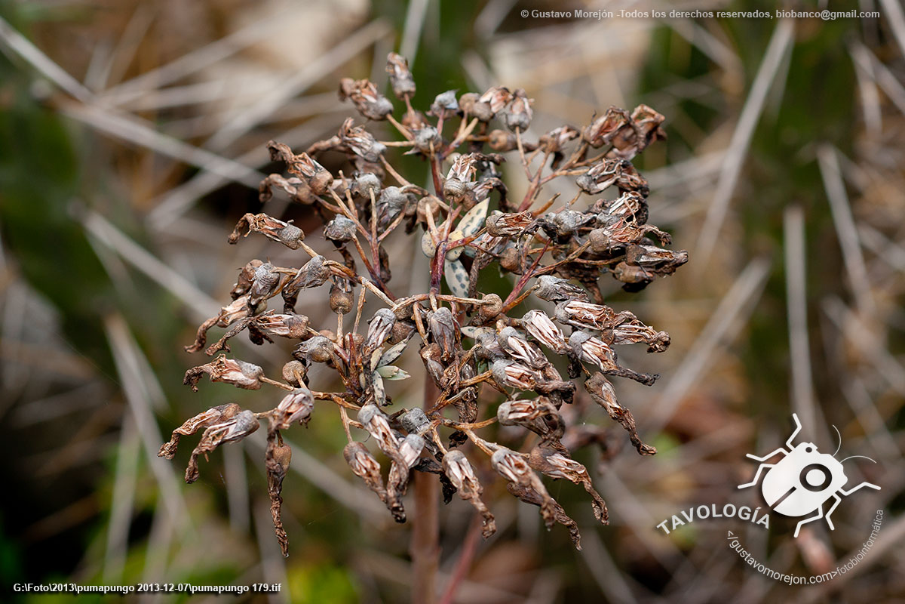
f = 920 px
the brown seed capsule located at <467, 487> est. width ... 0.2 in
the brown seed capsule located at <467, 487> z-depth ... 7.7 in
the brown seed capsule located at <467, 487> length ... 0.8 in
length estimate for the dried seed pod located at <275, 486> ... 1.0 in
